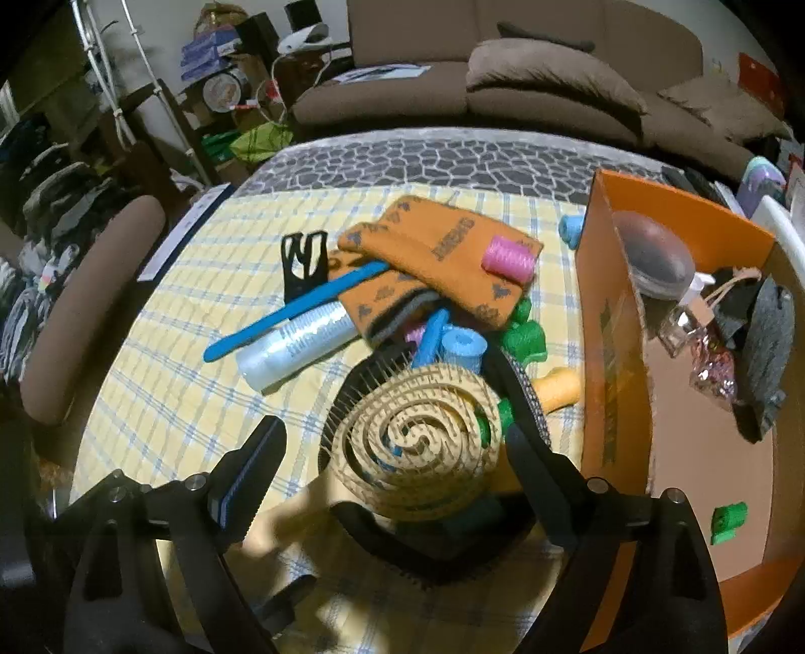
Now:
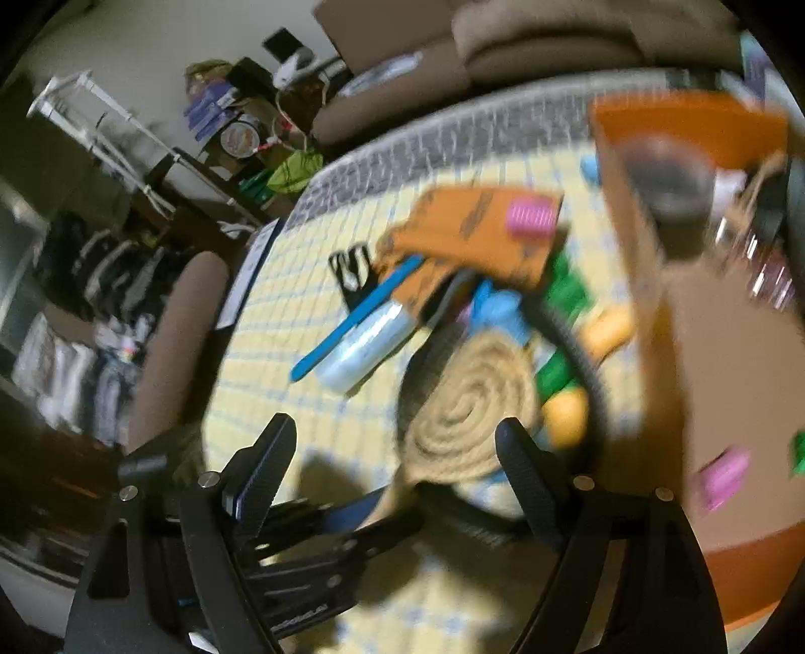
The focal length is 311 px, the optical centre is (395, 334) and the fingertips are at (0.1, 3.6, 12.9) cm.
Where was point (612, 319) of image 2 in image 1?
[563, 377]
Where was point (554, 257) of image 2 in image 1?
[519, 302]
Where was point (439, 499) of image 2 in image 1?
[357, 528]
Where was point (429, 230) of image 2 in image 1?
[400, 239]
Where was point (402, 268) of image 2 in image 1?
[359, 271]
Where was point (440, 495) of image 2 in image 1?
[359, 524]
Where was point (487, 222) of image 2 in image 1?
[464, 248]
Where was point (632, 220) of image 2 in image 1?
[615, 288]
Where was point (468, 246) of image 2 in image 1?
[439, 267]
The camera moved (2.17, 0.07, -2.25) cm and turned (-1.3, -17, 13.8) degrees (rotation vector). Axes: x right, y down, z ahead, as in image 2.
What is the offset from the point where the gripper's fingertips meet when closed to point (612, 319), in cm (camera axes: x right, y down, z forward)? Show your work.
In image 1: (563, 377)
Lens distortion: too large to triangulate
Estimated depth ≈ 15.4 cm
Right of the camera ≈ 13.1 cm
Down from the camera ≈ -0.9 cm
Offset = (right, down, depth) - fingertips = (13.1, -0.9, 15.4) - (0.1, 3.6, 12.9) = (13.0, -4.5, 2.5) cm
Between the fingers? no
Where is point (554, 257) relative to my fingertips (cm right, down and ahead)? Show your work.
In image 1: (519, 302)
Lens distortion: too large to triangulate
Estimated depth ≈ 19.4 cm
Right of the camera ≈ 11.3 cm
Down from the camera ≈ -5.4 cm
Offset = (right, down, depth) - fingertips = (11.3, -5.4, 19.4) - (0.1, 3.6, 12.9) = (11.2, -9.0, 6.5) cm
Between the fingers? no
